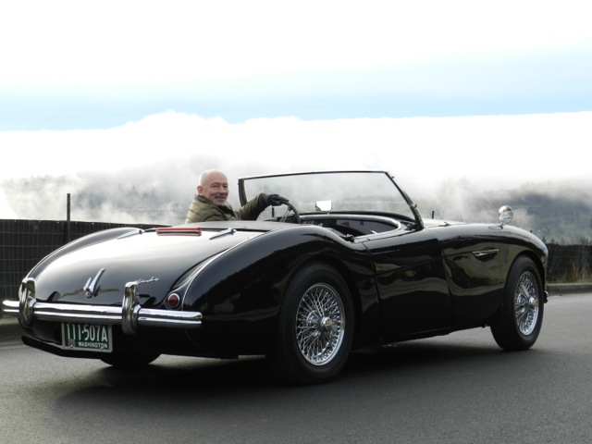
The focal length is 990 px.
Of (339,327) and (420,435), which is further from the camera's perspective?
(339,327)

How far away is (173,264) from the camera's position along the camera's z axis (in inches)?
226

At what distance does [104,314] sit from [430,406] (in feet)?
6.20

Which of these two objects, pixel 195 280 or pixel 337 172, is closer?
pixel 195 280

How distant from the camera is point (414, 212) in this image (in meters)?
7.29

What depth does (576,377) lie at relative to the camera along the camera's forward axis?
667 centimetres

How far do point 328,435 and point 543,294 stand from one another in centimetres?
416

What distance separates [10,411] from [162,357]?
7.51ft

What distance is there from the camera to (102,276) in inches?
229

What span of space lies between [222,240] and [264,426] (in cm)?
145

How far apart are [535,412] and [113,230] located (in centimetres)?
316

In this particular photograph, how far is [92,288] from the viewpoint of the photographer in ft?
18.9

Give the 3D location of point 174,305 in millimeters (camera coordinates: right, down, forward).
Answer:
(-668, 460, 5461)

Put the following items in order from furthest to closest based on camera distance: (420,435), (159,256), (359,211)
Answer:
1. (359,211)
2. (159,256)
3. (420,435)

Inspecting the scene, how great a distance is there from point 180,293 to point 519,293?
3617mm

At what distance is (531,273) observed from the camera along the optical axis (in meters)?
8.29

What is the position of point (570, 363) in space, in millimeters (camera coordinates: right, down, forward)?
(2040, 1049, 7398)

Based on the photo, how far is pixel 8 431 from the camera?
4.89 metres

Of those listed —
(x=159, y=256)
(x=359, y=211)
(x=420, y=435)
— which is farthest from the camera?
(x=359, y=211)

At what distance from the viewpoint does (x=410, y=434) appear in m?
4.79

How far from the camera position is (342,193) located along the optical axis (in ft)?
24.6

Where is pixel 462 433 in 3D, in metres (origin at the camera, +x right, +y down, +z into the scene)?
(0.81, 1.03, 4.82)

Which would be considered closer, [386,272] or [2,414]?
[2,414]
